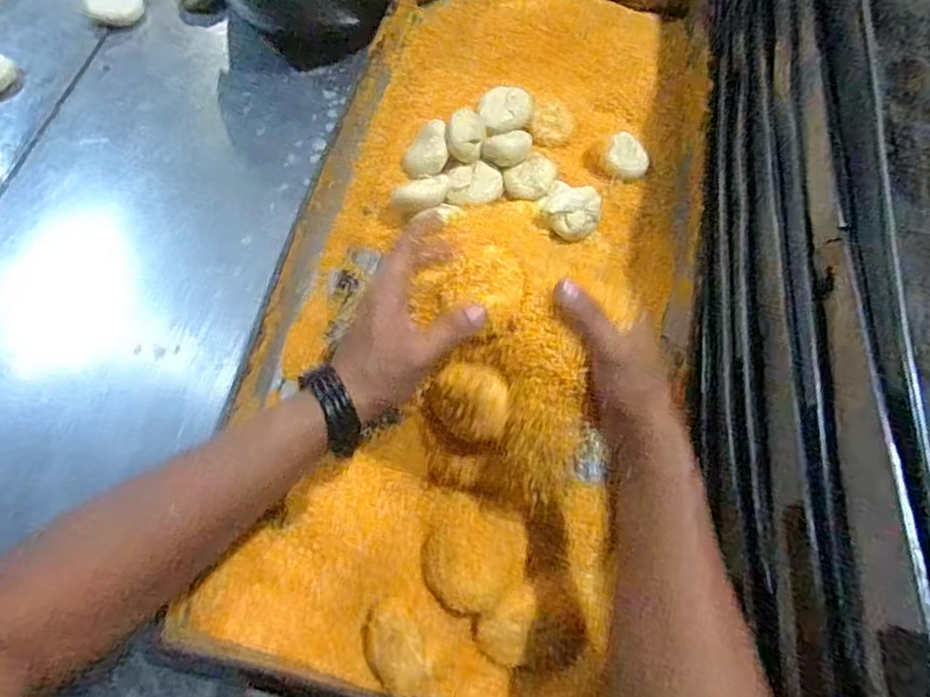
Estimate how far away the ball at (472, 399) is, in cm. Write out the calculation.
Endpoints: (423, 404), (510, 404)
Actual size ≈ 6.1 cm
Apparent size = 510 − 423 = 87 px
Focal length ≈ 580 px
Depth = focal length × actual size / apparent size = 580 × 6.1 / 87 = 40.7 cm
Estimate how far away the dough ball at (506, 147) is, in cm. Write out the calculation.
Endpoints: (481, 150), (531, 150)
Actual size ≈ 5.2 cm
Apparent size = 531 − 481 = 50 px
Depth = focal length × actual size / apparent size = 580 × 5.2 / 50 = 60.3 cm
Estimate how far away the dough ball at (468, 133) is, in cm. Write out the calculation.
Endpoints: (466, 108), (466, 164)
Actual size ≈ 5.8 cm
Apparent size = 164 − 108 = 56 px
Depth = focal length × actual size / apparent size = 580 × 5.8 / 56 = 60.1 cm
